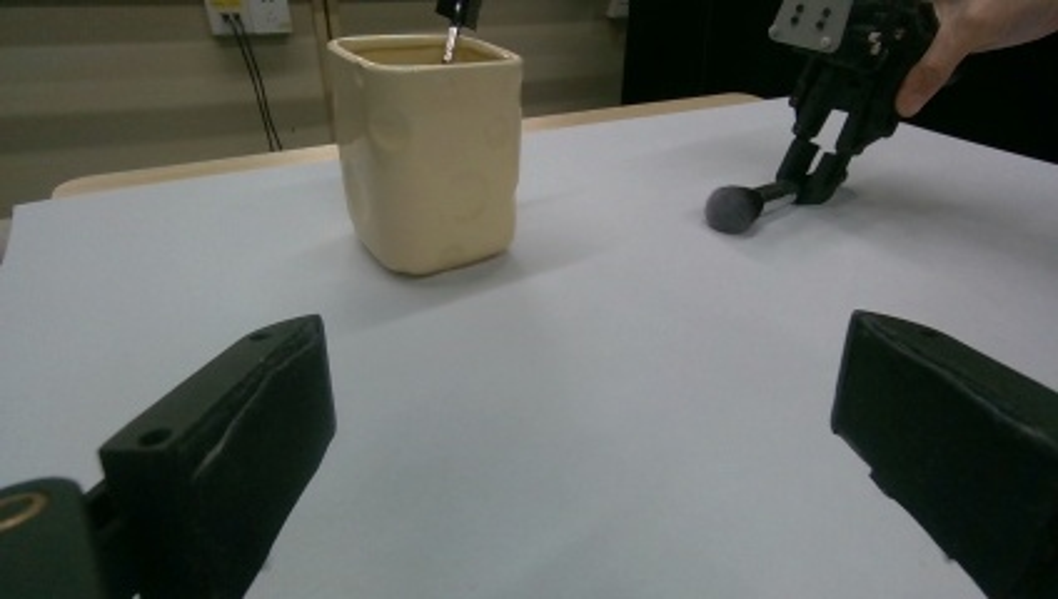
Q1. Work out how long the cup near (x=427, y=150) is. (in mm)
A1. 135

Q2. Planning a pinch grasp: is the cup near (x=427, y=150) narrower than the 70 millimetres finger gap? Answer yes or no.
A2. no

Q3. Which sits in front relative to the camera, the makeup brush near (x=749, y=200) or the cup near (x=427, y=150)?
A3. cup

